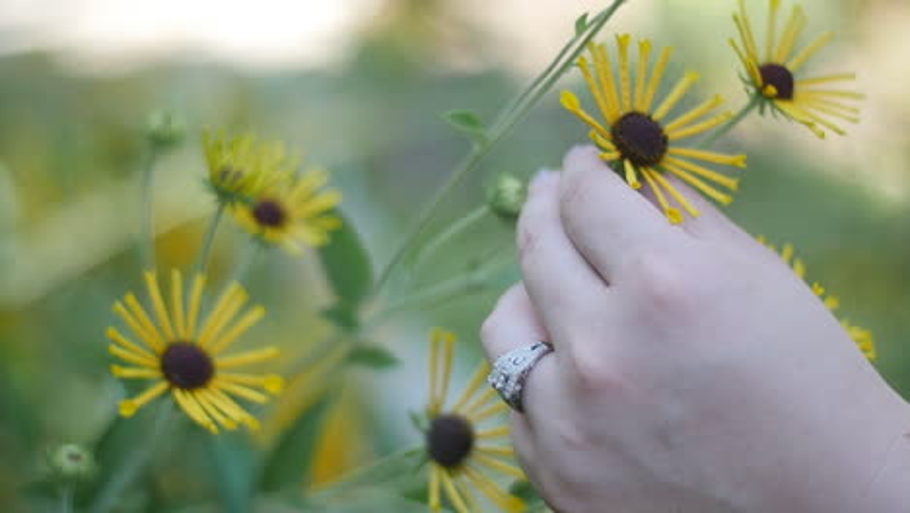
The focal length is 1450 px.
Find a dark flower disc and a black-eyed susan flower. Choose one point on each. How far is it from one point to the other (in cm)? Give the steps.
Dark flower disc: pixel (640, 138), depth ≈ 39.1 cm
Black-eyed susan flower: pixel (652, 127), depth ≈ 38.9 cm
Gap in the image plane ≈ 0.4 cm
Depth gap = 39.1 − 38.9 = 0.2 cm
Distance = √(gap in the image plane² + depth gap²) = √(0.4² + 0.2²) = 0.4 cm
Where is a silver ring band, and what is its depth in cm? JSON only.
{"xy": [516, 372], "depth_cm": 37.4}
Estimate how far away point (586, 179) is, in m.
0.377
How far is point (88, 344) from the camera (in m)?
0.527
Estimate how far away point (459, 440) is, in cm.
42.8
